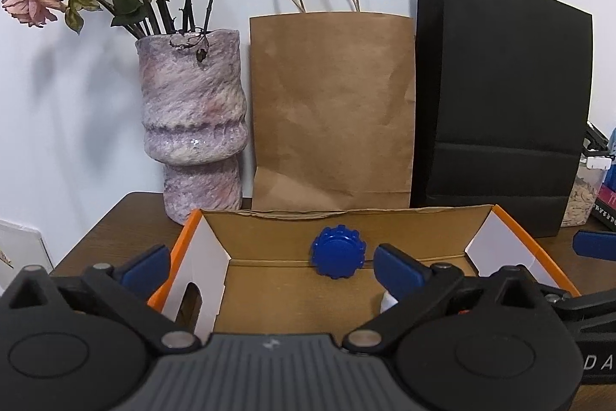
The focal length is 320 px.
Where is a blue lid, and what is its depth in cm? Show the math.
Position in the image: (339, 248)
Endpoints: (311, 247), (364, 256)
Apparent size = sqrt((364 - 311)^2 + (256 - 247)^2) = 54 px
True size ≈ 5.2 cm
Distance from the camera = focal length * true size / apparent size = 320 * 5.2 / 54 = 30.8 cm
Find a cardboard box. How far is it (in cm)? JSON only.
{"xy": [247, 261], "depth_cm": 32.9}
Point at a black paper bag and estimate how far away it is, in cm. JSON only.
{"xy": [505, 55], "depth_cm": 27.4}
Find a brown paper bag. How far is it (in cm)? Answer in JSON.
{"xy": [332, 78], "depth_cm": 35.9}
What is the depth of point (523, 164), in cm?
30.9
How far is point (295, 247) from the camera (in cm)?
32.2
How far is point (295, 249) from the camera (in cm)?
32.3
